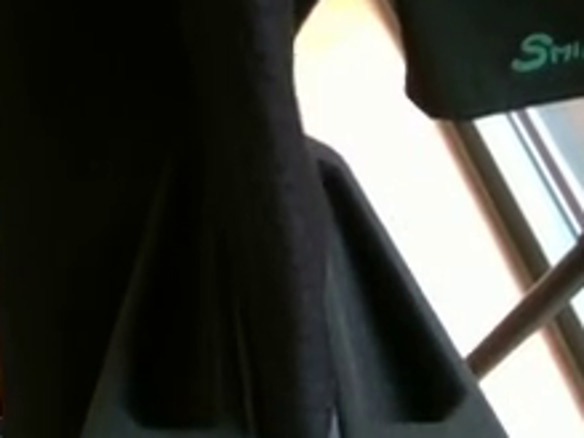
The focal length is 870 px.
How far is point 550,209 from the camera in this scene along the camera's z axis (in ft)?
4.585

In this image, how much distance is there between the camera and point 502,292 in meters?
1.365

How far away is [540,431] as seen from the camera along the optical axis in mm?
1287

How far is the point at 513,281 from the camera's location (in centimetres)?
137.6

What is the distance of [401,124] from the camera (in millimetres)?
1486
